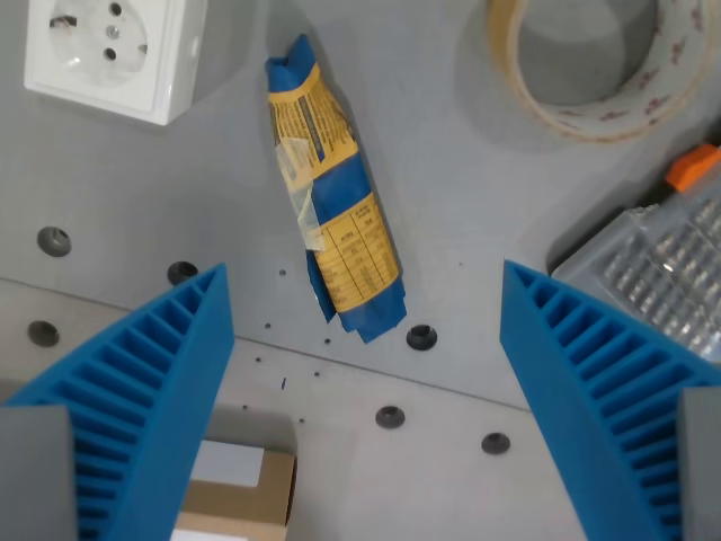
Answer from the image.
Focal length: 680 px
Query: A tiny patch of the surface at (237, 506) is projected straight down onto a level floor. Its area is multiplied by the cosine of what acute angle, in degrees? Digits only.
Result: 86
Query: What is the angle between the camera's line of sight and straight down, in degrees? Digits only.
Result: 26
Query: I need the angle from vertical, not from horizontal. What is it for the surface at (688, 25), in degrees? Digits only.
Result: 1
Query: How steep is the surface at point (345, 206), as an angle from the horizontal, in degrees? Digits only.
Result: 27
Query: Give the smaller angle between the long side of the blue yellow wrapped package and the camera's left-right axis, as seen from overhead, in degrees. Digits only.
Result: 72
